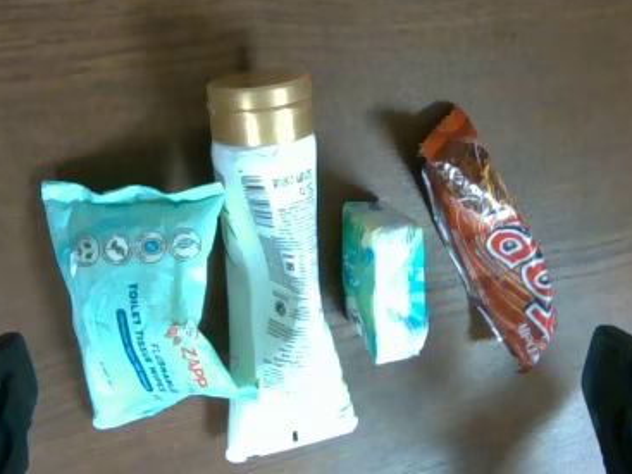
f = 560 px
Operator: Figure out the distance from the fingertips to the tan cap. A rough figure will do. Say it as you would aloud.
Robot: Sixteen centimetres.
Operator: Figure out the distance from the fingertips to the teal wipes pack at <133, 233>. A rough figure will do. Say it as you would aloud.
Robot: Eighteen centimetres.
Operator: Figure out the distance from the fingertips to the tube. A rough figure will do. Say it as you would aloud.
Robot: Twenty-three centimetres.
